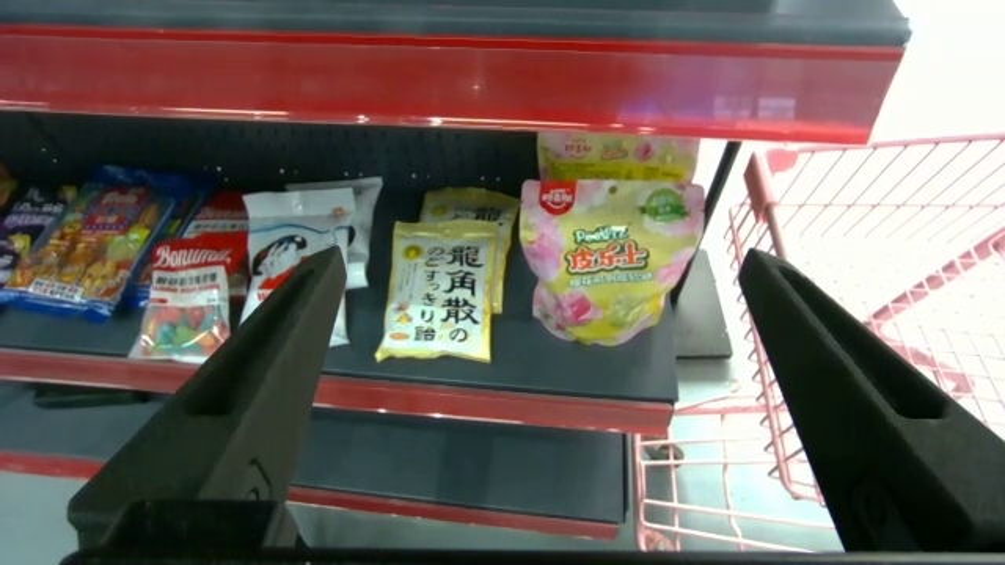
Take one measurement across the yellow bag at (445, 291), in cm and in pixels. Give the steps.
Real span ~ 12.2 cm
Edge pixels: (389, 288), (490, 295)
Apparent span = sqrt((490 - 389)**2 + (295 - 288)**2) = 101 px
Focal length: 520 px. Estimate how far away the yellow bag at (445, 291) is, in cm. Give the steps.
Distance from the camera = focal length * real span / apparent span = 520 * 12.2 / 101 = 62.8 cm
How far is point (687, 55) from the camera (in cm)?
22.5
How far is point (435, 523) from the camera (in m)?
0.960
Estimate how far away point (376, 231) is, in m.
0.704
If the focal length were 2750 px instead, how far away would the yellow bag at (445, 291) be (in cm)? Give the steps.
Distance from the camera = focal length * real span / apparent span = 2750 * 12.2 / 101 = 332.2 cm
